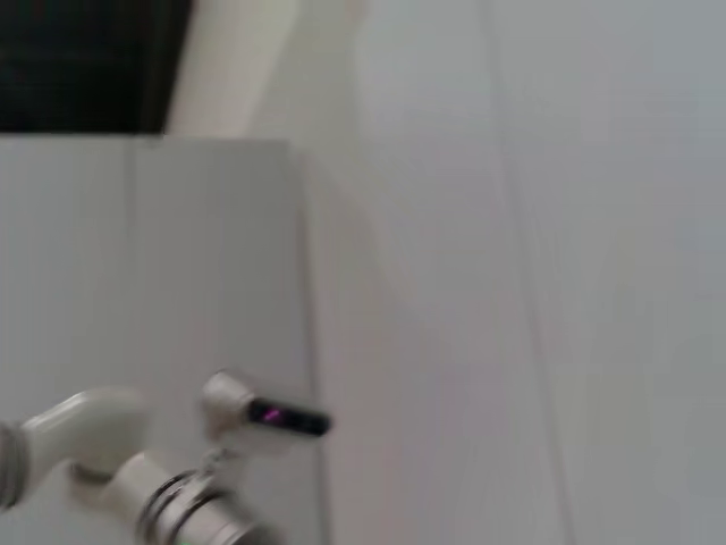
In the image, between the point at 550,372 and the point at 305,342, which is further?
the point at 305,342

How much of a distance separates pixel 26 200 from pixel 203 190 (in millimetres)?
266

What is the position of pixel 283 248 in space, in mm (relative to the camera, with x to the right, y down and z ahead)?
(-150, -47, 1167)

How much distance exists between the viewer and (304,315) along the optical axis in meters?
1.14

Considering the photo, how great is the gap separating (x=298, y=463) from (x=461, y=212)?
0.55 m

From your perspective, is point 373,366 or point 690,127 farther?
point 373,366

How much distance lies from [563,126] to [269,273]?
0.67 m

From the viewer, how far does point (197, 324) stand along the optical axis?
1093mm

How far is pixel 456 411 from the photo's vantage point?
737mm

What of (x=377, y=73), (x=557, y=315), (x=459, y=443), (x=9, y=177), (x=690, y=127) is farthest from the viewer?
(x=9, y=177)

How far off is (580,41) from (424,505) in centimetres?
52.8

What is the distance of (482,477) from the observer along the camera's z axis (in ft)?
2.27

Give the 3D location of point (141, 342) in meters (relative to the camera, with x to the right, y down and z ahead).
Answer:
(-0.353, 0.103, 1.062)

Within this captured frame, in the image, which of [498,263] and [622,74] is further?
[498,263]

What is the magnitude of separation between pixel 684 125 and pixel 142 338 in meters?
0.84

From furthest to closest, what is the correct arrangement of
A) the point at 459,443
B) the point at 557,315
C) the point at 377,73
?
1. the point at 377,73
2. the point at 459,443
3. the point at 557,315

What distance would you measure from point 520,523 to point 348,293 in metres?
0.45

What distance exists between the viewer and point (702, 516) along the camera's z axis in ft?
1.51

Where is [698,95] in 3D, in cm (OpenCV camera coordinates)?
(21.7, -11.9, 46.0)

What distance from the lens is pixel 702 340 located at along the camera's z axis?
458 millimetres

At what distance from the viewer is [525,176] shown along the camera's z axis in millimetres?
623

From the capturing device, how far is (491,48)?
671 millimetres

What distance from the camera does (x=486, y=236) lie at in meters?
0.68
